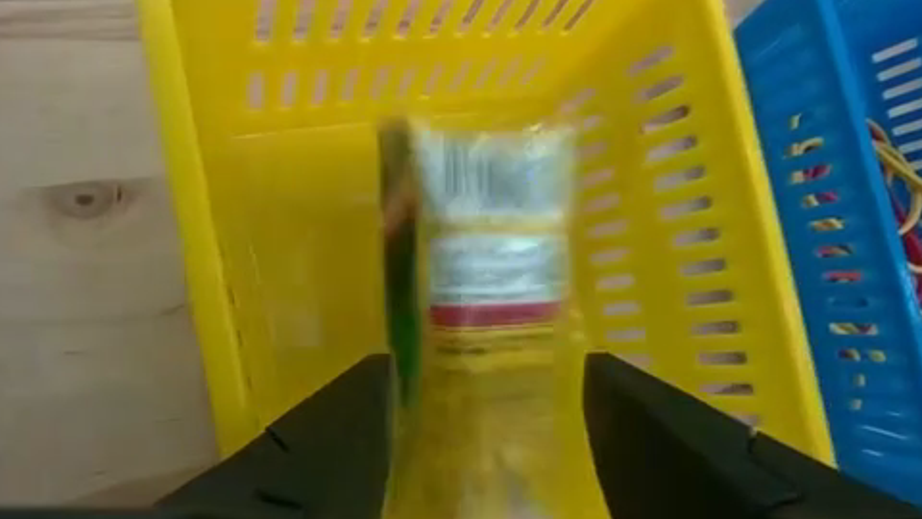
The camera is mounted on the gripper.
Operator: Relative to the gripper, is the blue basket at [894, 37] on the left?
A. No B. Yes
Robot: A
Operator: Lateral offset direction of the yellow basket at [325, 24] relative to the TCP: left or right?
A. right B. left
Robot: B
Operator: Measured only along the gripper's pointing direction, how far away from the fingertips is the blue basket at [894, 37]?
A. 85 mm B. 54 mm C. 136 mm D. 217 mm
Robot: C
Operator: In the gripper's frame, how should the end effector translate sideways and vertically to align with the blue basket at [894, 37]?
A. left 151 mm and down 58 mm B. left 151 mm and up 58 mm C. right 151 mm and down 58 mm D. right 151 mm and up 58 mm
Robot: D
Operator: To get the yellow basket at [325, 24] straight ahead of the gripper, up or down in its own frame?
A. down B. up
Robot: B
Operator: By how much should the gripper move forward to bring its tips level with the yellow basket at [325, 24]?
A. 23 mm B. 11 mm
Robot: A
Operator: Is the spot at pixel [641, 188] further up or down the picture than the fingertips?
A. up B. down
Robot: A
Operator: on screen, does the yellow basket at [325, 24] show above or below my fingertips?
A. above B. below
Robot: A
